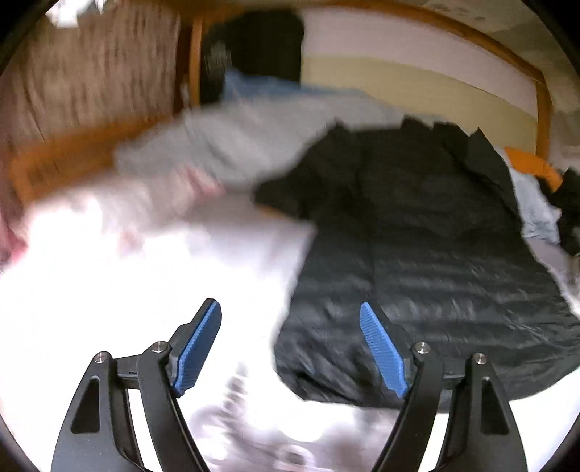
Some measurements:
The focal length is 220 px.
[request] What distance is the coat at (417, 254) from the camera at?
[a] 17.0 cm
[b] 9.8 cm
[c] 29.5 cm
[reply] c
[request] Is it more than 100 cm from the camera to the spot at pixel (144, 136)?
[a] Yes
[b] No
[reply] b
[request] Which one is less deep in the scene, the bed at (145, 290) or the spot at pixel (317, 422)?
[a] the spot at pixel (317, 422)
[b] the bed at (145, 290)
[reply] a
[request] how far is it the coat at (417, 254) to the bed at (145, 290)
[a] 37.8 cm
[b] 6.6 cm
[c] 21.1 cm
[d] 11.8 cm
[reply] a
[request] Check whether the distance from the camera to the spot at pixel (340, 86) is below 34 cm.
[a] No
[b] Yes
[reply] a
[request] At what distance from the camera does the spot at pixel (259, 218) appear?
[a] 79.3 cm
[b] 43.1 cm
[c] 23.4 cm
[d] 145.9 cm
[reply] b
